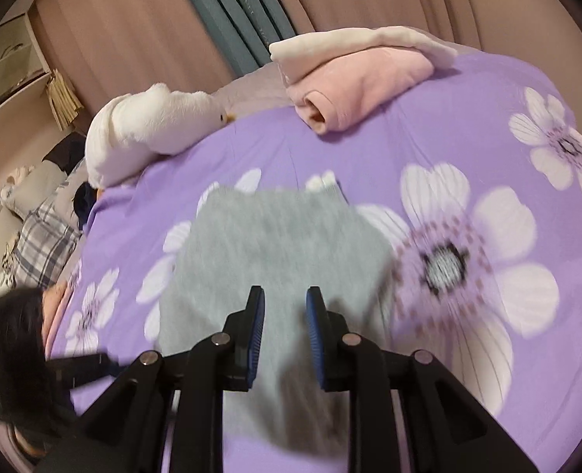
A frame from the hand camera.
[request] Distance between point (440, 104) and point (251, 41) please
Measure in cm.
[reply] 96.7 cm.
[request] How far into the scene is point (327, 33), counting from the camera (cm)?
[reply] 24.6 cm.
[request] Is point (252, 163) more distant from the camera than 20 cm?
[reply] Yes.
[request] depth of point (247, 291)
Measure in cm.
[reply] 18.4 cm.
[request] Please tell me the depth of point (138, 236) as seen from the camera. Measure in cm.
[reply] 43.0 cm.
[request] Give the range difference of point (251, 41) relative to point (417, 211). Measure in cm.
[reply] 58.9 cm.
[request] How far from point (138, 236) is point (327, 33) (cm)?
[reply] 51.1 cm.
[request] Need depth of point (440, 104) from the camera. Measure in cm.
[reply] 24.7 cm.
